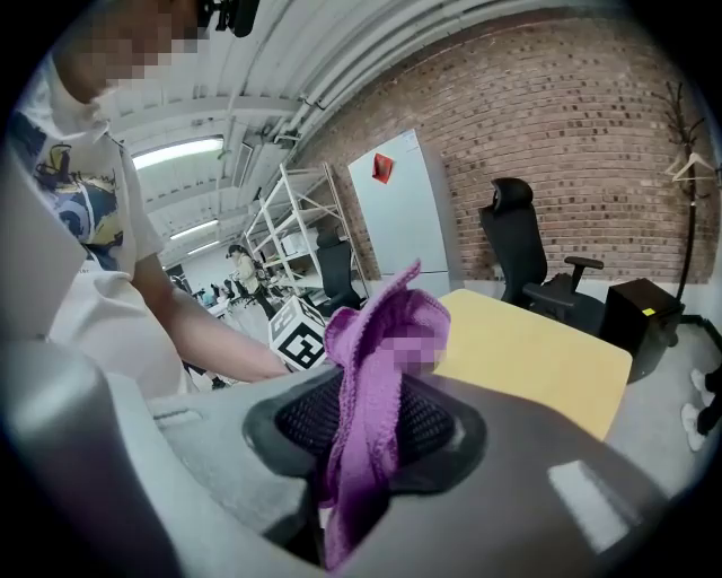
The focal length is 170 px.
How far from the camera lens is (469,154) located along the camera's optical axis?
0.970 meters

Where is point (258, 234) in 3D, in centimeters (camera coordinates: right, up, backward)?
(-279.4, 135.6, -394.7)

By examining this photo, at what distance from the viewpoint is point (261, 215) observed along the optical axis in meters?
2.363

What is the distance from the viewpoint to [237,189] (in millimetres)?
2854

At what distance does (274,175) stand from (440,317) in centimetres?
344.7

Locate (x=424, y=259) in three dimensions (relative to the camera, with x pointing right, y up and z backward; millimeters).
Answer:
(364, 166, -1014)

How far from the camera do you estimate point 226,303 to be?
6.618 ft

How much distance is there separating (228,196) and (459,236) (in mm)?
4511

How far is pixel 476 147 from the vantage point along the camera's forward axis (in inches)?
35.94

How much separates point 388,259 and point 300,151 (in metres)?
2.275

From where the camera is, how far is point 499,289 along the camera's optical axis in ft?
4.164

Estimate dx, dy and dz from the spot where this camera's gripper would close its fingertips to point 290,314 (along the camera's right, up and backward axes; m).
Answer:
(-0.091, 0.016, -0.104)

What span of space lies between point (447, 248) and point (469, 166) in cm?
74.9

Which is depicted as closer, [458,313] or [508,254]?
[458,313]

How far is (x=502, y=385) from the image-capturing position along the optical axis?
245 mm

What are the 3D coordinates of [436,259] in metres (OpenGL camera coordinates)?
(0.419, 0.160, -0.968)

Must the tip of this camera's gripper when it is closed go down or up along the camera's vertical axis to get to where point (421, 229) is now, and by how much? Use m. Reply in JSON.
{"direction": "up", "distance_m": 0.381}

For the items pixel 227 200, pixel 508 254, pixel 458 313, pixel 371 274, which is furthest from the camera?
pixel 227 200

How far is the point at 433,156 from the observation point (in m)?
0.925

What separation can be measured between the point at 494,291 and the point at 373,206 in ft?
4.128

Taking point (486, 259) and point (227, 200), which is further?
point (227, 200)

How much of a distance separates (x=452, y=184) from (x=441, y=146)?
1.076ft

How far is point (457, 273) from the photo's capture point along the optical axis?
1.171 metres

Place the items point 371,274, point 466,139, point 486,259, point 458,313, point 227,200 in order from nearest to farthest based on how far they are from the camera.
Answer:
point 458,313, point 466,139, point 486,259, point 371,274, point 227,200

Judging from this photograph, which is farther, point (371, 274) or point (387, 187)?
point (371, 274)

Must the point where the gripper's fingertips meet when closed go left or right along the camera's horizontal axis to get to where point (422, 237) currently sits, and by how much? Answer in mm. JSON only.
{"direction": "right", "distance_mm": 342}

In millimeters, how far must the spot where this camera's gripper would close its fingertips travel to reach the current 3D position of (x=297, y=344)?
121
